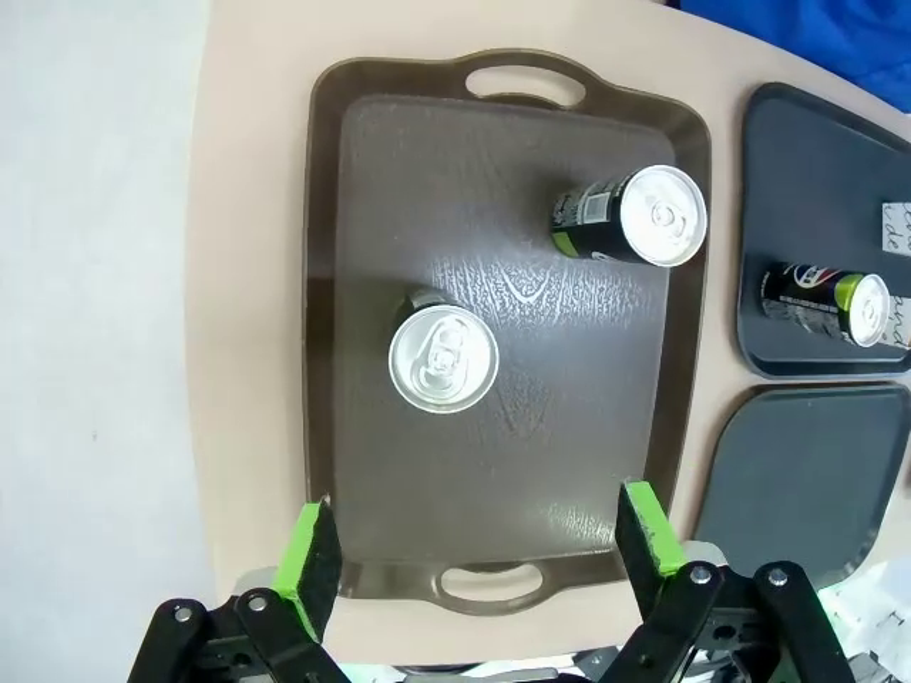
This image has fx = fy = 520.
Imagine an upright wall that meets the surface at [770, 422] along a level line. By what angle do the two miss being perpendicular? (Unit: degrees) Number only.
1
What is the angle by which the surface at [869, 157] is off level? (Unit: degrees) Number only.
5
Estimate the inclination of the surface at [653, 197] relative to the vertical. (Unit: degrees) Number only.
86
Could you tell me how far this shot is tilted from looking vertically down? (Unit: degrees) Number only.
13
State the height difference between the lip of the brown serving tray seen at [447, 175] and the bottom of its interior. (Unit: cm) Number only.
2.2
